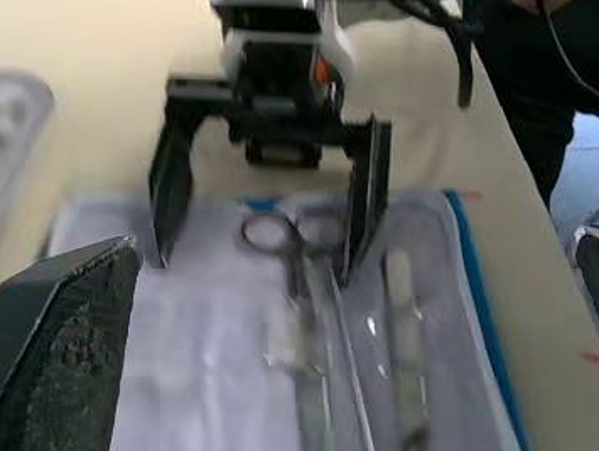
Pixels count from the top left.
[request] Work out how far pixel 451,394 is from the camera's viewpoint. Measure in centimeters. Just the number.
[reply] 22.0
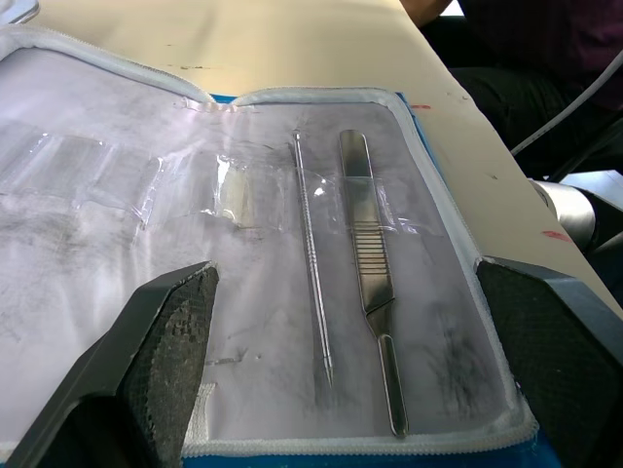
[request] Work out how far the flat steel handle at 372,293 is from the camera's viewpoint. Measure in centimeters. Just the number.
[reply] 10.3
